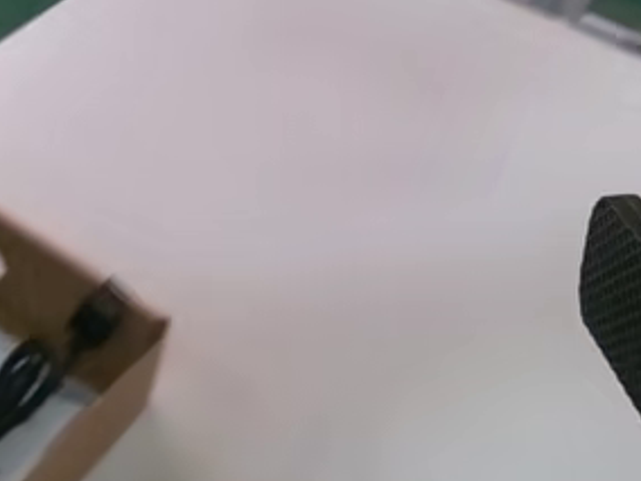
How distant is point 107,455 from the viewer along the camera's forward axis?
395mm

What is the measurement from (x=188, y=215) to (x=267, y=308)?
2.68 inches

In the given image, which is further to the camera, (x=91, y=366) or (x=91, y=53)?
(x=91, y=53)

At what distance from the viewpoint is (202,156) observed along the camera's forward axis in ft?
1.757

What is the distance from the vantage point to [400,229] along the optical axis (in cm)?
53.8

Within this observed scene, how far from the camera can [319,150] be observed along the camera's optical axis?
56.8 centimetres

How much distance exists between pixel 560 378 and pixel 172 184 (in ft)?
0.706

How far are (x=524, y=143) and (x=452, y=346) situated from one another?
7.42 inches

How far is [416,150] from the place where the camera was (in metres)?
0.592

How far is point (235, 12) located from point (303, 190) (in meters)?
0.173

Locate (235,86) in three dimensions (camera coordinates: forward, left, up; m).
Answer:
(0.588, 0.052, 0.093)

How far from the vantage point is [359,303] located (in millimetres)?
492

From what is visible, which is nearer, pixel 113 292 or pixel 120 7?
pixel 113 292

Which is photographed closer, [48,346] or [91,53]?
[48,346]

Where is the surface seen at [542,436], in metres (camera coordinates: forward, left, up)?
(0.464, -0.098, -0.087)

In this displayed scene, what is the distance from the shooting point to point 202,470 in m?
0.402

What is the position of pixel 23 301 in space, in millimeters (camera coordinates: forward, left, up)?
(407, 126, -26)

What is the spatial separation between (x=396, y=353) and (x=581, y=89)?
30.1cm

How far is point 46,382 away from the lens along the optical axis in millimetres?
387

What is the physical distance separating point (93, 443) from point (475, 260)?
24.2 cm

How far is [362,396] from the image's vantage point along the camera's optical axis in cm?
45.2
